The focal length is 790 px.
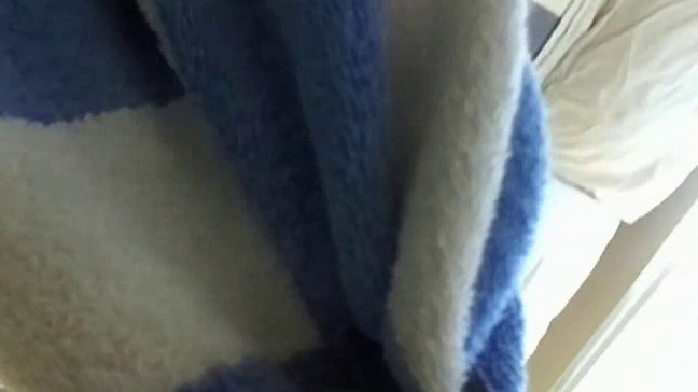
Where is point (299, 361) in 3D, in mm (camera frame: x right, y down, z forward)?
(-9, 31, 144)

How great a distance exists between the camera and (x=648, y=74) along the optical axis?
110.7 cm

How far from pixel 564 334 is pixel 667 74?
0.610 m

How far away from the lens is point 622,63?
1.092 meters

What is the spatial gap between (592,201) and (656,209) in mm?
259

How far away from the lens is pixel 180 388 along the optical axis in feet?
0.426

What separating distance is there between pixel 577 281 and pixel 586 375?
0.310m

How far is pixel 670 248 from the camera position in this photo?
1.478 meters

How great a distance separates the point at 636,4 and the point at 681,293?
2.126ft

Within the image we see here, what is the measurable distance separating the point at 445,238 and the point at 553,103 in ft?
3.318

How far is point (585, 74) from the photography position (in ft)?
3.590

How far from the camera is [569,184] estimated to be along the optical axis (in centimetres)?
122.7

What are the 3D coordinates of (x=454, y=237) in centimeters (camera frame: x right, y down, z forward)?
(1.7, 0.7, 13.2)

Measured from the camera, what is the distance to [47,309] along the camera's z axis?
0.420 ft

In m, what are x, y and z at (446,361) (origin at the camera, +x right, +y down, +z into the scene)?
(0.016, 0.028, 0.133)

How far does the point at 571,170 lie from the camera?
119.6 cm

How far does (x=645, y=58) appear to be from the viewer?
1095mm

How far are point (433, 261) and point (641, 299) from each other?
1.515 meters
